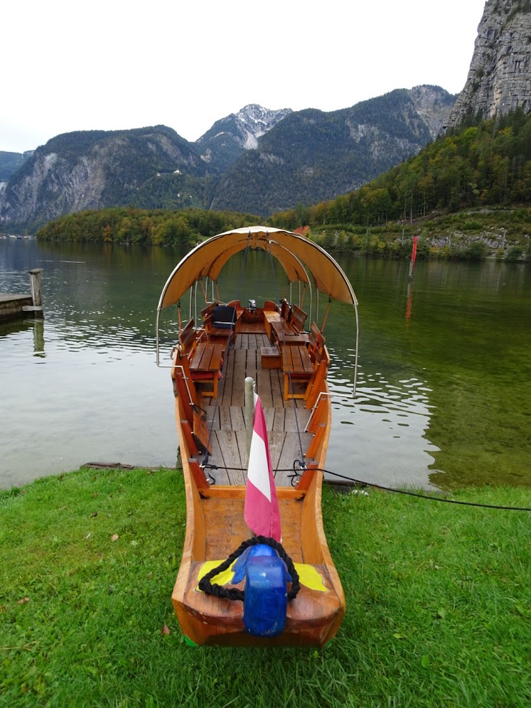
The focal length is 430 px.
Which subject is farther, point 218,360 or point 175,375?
point 218,360

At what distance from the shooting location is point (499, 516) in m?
5.45

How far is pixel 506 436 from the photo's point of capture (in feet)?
32.8

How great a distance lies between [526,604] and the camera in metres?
3.78

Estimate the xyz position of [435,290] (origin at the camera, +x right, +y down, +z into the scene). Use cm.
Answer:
(1564, -584, 3919)

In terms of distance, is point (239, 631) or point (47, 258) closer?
point (239, 631)

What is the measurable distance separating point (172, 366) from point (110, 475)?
6.80 feet

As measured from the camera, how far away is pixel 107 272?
4547cm

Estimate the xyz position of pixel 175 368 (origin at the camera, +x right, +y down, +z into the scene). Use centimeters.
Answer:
(-154, 26, 728)

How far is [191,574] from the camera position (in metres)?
3.33

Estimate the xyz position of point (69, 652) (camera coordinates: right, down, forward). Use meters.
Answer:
(-1.63, 2.48, 3.54)

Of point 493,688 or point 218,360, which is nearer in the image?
point 493,688

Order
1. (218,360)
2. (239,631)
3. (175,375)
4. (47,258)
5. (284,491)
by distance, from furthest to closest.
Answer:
1. (47,258)
2. (218,360)
3. (175,375)
4. (284,491)
5. (239,631)

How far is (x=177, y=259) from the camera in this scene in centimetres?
6781

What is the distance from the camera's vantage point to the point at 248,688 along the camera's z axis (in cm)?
316

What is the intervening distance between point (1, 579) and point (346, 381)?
11.0 meters

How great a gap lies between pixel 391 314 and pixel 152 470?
22.1 meters

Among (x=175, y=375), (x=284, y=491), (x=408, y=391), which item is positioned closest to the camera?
(x=284, y=491)

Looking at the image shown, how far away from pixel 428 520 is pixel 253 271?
5099 cm

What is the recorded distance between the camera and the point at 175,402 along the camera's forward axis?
651 cm

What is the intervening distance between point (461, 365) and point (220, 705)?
1527 centimetres

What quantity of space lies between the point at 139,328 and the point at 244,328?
8.42 metres

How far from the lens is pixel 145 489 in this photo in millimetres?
6523
